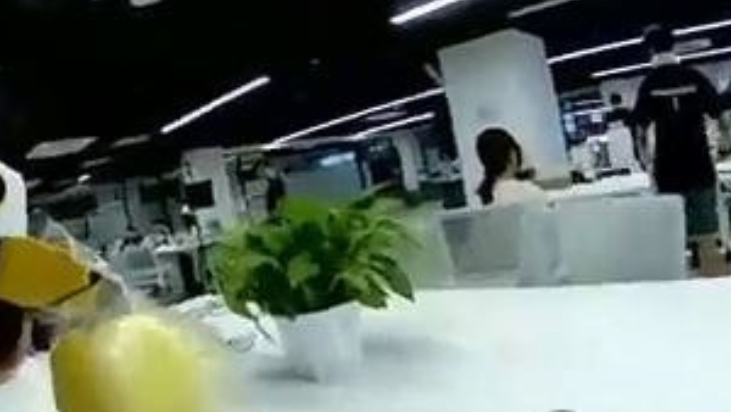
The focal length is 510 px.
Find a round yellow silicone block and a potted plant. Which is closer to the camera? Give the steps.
Round yellow silicone block: at (137, 381), depth ~ 16.2 cm
Potted plant: at (305, 266), depth ~ 78.1 cm
Depths: 16.2 < 78.1
Answer: round yellow silicone block
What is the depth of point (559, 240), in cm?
123.0
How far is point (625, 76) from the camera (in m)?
4.652
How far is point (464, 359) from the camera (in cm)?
83.0
